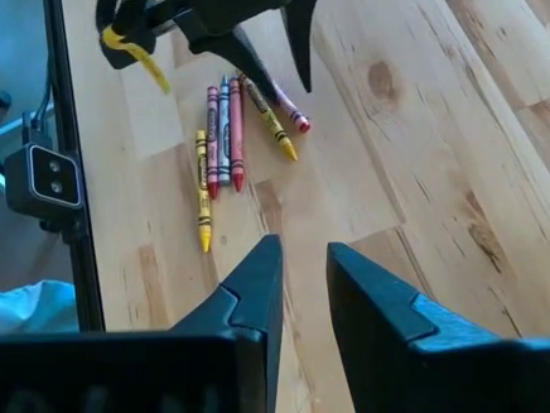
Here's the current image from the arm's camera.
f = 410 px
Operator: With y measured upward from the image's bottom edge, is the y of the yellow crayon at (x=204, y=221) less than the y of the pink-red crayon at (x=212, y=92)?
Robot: Yes
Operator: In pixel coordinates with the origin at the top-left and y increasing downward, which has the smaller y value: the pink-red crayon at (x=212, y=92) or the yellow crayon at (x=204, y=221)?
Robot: The pink-red crayon
